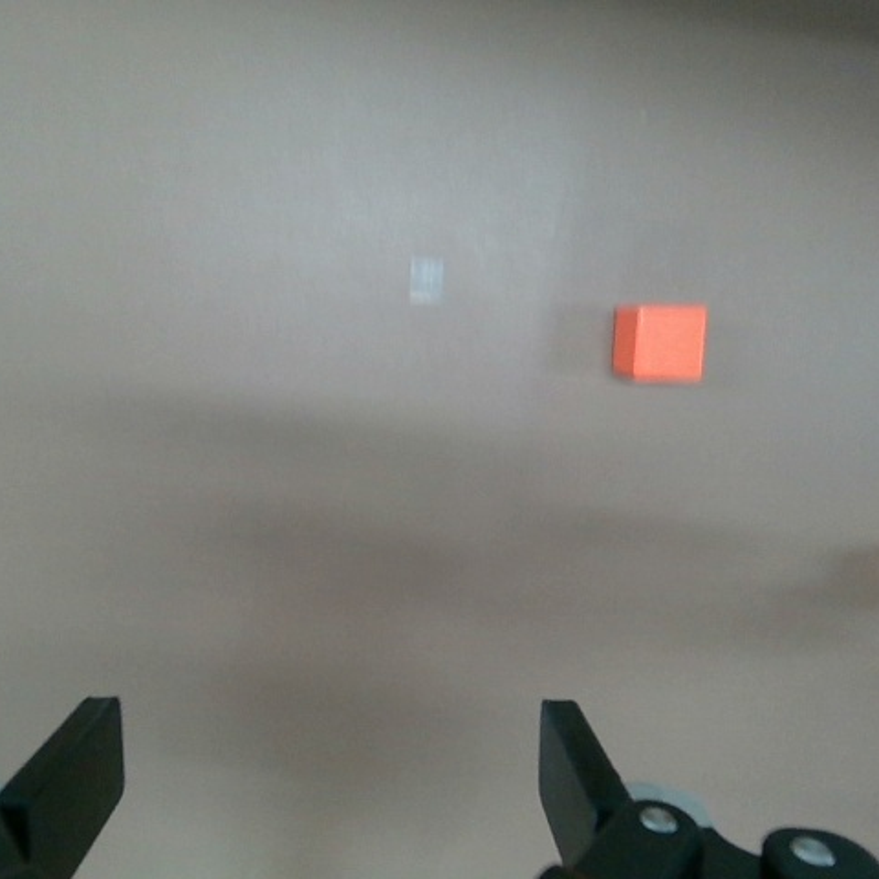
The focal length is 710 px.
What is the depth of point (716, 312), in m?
0.542
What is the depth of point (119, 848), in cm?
63.8
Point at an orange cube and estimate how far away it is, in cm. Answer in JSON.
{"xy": [658, 347], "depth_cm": 50.4}
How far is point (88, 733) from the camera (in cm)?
13.4
